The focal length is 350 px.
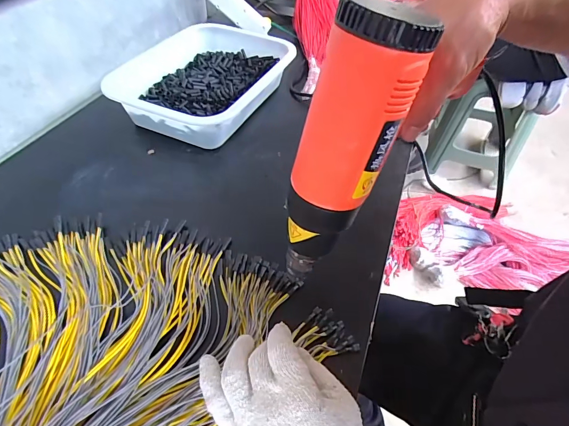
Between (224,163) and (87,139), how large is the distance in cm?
26.9

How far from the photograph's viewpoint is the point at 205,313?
1.286ft

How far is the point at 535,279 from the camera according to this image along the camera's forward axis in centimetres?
115.6

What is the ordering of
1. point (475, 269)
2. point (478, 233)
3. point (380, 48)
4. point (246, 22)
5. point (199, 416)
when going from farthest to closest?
point (478, 233)
point (475, 269)
point (246, 22)
point (199, 416)
point (380, 48)

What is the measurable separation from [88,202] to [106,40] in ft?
1.44

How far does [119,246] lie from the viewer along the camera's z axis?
1.441ft

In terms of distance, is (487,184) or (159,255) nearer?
(159,255)

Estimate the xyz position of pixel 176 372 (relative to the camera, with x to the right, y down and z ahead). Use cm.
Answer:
(-10.7, 15.7, 34.2)

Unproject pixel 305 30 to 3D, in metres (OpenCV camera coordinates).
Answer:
(0.052, -0.458, 0.872)

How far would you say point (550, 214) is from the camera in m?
1.40

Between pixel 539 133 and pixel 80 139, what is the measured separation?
2088mm

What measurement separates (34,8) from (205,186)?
42.8 centimetres

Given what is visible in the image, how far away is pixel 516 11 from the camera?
26.8 centimetres

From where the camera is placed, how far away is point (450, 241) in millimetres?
1288

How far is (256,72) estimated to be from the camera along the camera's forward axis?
69.7 cm

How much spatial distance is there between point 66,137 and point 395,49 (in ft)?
2.02

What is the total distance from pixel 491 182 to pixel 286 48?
4.065 ft

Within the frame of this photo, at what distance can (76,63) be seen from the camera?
0.68 m

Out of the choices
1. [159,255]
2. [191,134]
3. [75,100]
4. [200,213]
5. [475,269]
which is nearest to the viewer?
[159,255]

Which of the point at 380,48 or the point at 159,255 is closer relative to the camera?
the point at 380,48

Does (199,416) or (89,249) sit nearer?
(199,416)

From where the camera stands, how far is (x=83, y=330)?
0.36m

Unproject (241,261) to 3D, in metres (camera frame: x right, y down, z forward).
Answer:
(-0.054, 0.060, 0.431)
